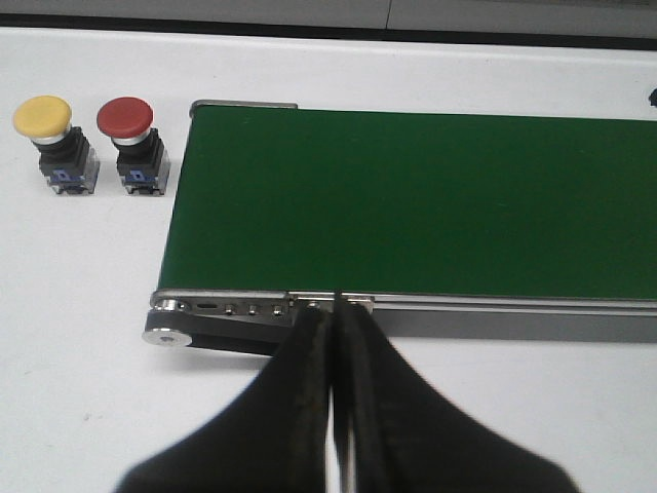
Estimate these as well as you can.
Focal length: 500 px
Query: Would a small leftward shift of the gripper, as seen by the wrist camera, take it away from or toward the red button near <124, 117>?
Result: toward
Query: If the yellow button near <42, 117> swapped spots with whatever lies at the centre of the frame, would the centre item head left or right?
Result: left
